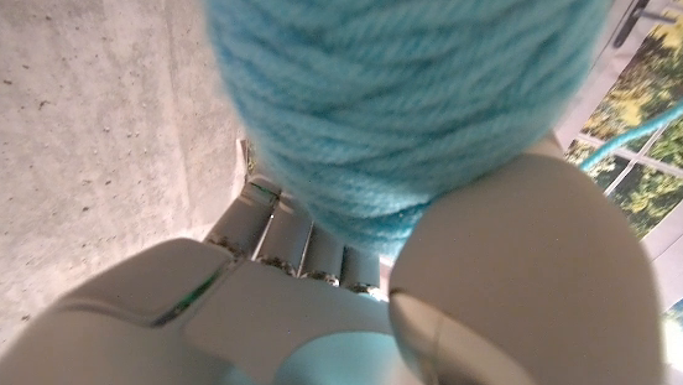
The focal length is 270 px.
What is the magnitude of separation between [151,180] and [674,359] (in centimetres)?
133.1

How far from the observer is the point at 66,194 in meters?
0.49

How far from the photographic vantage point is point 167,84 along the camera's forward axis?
2.004ft

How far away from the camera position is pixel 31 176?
1.456ft

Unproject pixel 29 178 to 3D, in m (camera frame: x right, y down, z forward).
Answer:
(-0.469, -0.017, 0.442)

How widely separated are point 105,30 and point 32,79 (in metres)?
0.12

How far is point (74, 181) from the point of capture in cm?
50.0

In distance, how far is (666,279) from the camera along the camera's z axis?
566mm

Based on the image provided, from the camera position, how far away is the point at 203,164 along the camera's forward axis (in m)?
0.79

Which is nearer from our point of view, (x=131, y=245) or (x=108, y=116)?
(x=108, y=116)

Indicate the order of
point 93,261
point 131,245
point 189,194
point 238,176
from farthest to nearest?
point 238,176
point 189,194
point 131,245
point 93,261

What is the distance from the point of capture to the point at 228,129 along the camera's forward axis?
838 mm

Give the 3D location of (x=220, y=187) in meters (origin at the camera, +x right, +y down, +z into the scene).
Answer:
(-0.380, -0.011, 0.896)

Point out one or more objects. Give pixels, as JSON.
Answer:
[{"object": "yarn ball", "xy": [406, 86]}]

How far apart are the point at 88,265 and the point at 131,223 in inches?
4.10

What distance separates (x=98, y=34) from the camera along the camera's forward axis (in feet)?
1.54

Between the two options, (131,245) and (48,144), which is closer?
(48,144)

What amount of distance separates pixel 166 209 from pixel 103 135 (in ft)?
0.78
